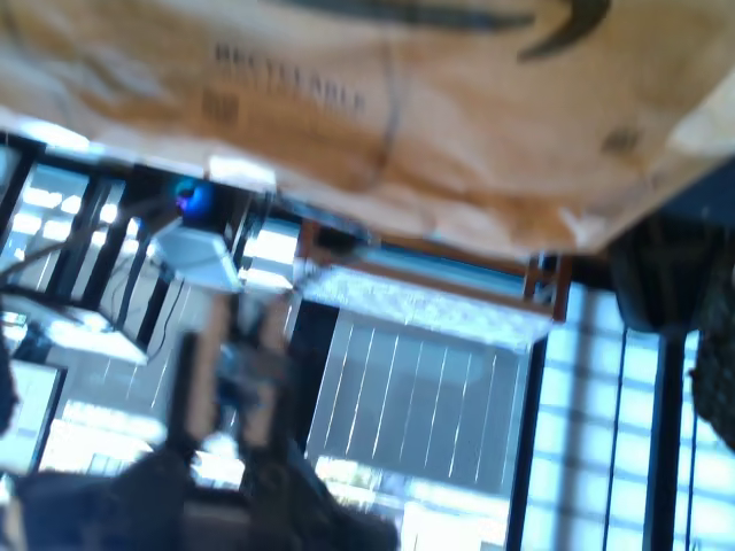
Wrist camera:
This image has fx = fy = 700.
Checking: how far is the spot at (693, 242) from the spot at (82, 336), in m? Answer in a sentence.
The vector from the spot at (693, 242) to the spot at (82, 336) has a length of 1.761 metres.
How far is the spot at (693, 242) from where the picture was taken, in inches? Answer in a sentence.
The spot at (693, 242) has a depth from the camera of 78.6 inches.
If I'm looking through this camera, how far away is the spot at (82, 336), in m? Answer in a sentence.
The spot at (82, 336) appears at a camera distance of 2.020 metres.
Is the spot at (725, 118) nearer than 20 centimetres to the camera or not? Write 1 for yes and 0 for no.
0
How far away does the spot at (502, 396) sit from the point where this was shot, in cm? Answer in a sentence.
The camera sees the spot at (502, 396) at a depth of 261.9 centimetres.
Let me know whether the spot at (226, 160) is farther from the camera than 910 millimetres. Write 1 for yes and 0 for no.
0
